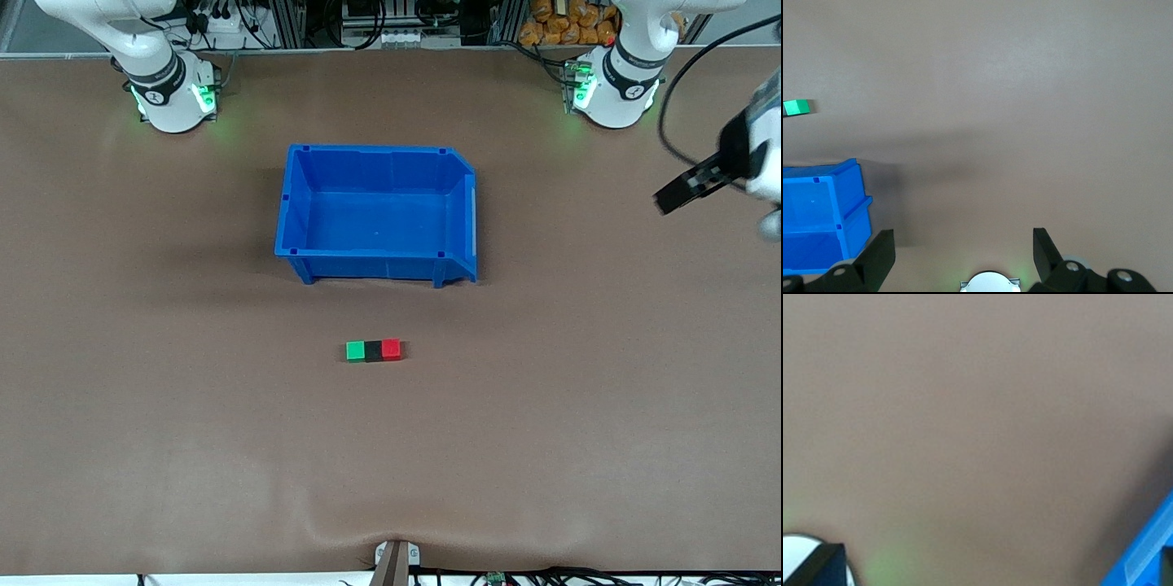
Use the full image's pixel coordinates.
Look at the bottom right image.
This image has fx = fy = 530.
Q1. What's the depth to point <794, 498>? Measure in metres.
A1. Approx. 0.771 metres.

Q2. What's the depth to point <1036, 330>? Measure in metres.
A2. Approx. 0.599 metres.

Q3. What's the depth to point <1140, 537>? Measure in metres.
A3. Approx. 0.649 metres.

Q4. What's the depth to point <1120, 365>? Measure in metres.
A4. Approx. 0.593 metres.

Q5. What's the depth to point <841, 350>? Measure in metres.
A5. Approx. 0.666 metres.

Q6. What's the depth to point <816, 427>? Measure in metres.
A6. Approx. 0.717 metres.

